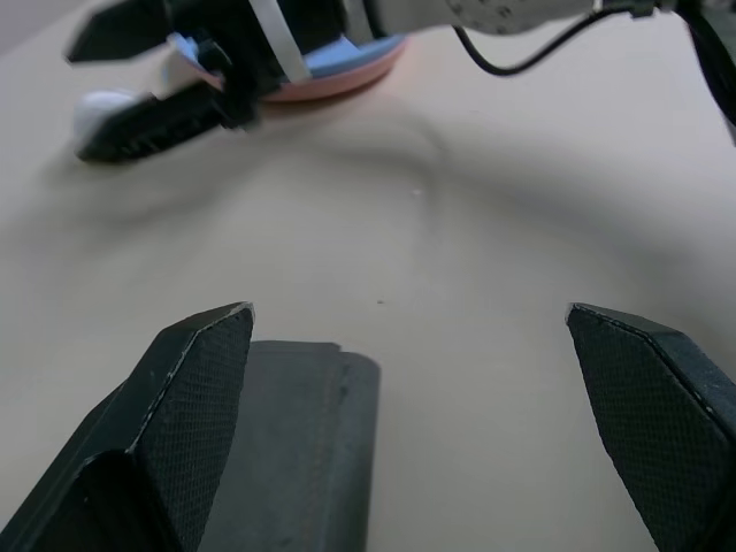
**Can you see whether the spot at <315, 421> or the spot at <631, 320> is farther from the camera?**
The spot at <315, 421>.

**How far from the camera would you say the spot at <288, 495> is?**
About 5.2 inches.

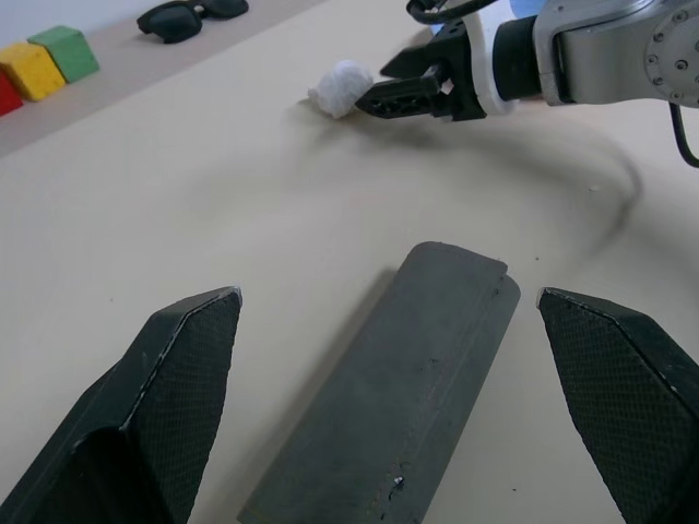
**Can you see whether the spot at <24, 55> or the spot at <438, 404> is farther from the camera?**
The spot at <24, 55>.

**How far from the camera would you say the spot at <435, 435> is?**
About 6.6 inches.

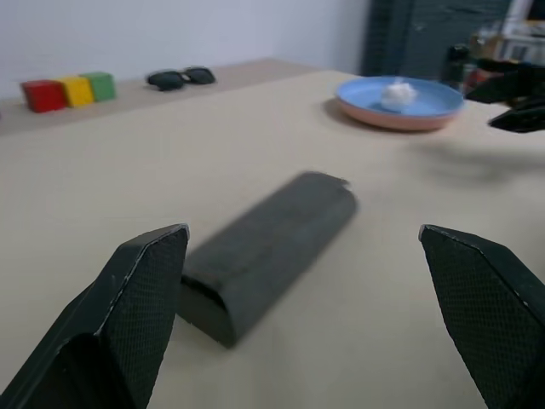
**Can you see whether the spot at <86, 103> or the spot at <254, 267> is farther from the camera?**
The spot at <86, 103>.

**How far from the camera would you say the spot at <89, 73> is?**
About 21.7 inches.

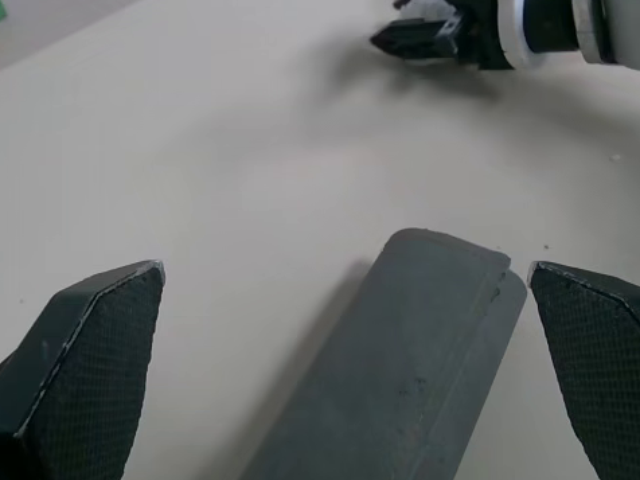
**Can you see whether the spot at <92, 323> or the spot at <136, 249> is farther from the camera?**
The spot at <136, 249>.

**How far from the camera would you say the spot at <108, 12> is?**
About 17.4 inches.

